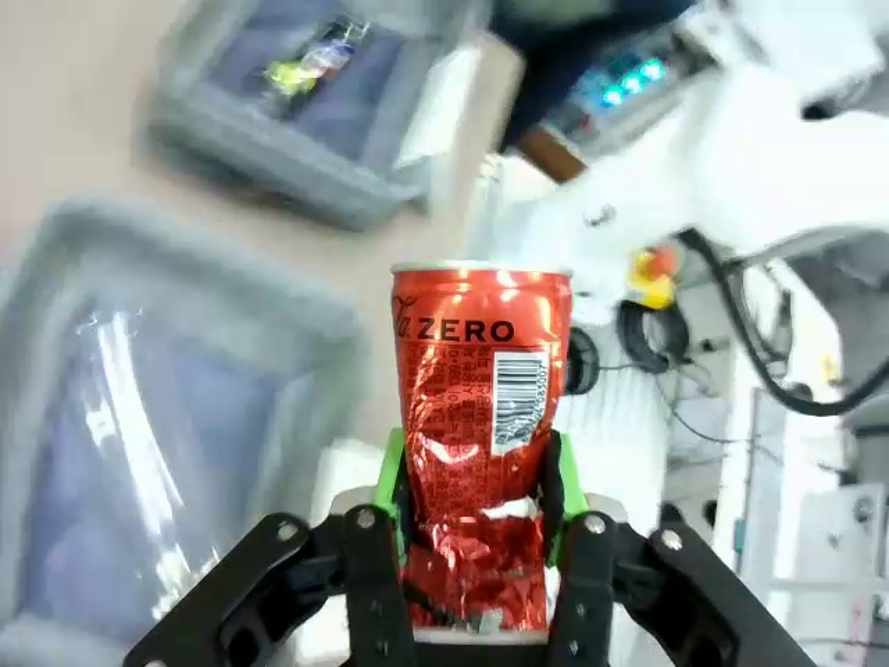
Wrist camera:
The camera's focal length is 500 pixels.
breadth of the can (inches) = 1.7
